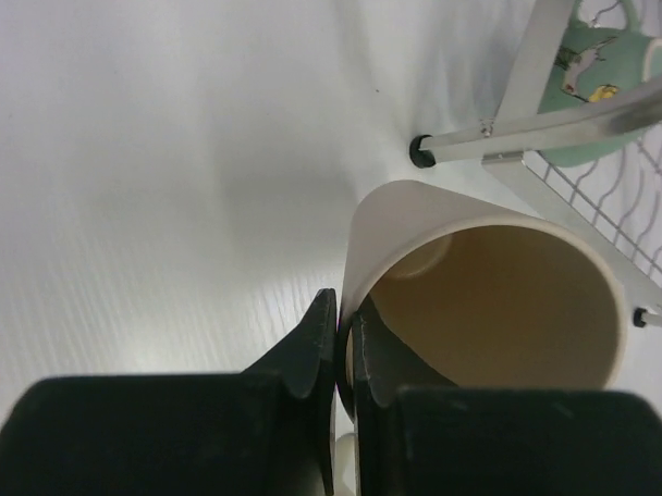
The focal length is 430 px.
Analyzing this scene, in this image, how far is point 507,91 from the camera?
257 mm

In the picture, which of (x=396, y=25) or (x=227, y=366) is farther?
(x=396, y=25)

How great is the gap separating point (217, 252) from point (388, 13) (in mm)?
190

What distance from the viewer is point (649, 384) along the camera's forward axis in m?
0.513

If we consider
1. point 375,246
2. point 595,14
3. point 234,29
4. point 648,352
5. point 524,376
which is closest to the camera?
point 375,246

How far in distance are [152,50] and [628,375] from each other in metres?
0.572

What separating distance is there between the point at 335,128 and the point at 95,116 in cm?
13.1

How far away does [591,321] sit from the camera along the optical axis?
5.19 inches

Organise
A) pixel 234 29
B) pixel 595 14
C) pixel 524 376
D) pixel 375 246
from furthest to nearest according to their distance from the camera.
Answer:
pixel 595 14 → pixel 234 29 → pixel 524 376 → pixel 375 246

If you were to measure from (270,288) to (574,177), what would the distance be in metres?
0.304

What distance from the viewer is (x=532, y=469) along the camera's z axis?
0.096 feet

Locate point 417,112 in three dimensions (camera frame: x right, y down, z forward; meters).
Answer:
(0.060, -0.094, 0.294)

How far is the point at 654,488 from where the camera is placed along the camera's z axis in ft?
0.093

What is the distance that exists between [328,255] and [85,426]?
0.236 m

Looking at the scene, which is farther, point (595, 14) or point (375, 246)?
point (595, 14)

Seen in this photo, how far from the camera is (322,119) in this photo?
0.847 feet

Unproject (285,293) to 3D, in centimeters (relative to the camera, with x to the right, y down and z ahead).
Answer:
(-2.7, 2.7, 25.6)

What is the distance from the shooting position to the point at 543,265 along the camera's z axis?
149 millimetres

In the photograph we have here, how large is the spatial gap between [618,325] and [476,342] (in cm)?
6.3

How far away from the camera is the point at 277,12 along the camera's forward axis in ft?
0.781

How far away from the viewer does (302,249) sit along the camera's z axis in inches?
10.17

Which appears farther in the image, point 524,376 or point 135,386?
point 524,376

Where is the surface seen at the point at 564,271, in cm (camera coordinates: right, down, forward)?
(7.7, 0.8, 13.7)
